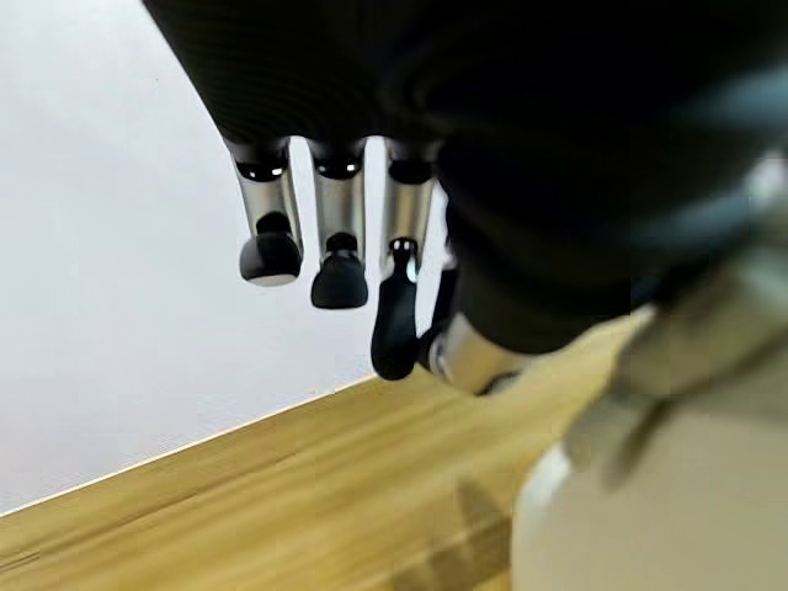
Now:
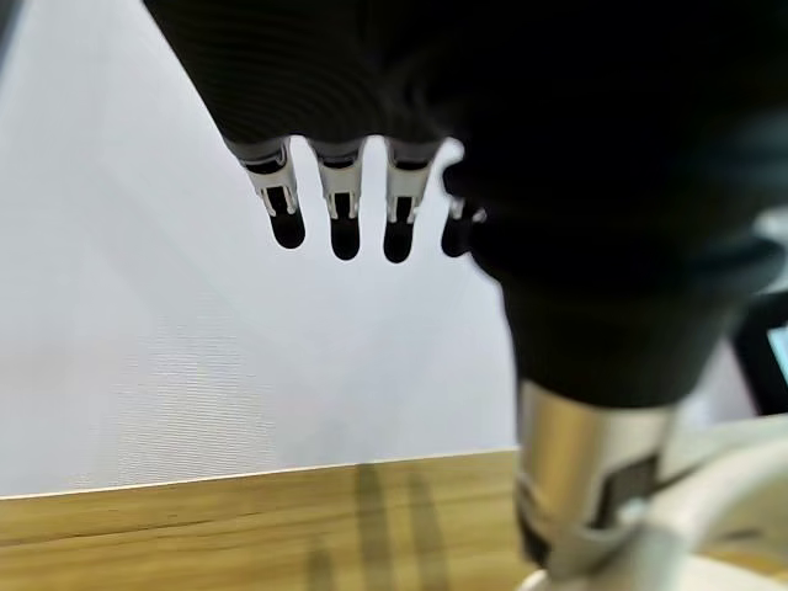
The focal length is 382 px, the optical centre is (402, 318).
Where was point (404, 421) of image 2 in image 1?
hidden
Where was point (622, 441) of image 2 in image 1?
moved
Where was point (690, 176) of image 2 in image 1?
on the gripper
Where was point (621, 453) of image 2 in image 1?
moved
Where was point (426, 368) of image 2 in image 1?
hidden
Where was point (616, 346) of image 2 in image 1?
on the gripper
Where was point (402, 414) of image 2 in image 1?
hidden
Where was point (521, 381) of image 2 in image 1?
on the gripper
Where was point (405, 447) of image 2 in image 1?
hidden
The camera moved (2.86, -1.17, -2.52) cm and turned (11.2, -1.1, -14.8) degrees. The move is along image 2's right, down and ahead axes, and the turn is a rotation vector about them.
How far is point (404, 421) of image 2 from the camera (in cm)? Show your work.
Match in image 1: hidden, so can't triangulate
Depth: about 16.9 cm
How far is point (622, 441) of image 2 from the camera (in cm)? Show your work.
Match in image 1: it moved, so can't triangulate
Depth: about 5.8 cm
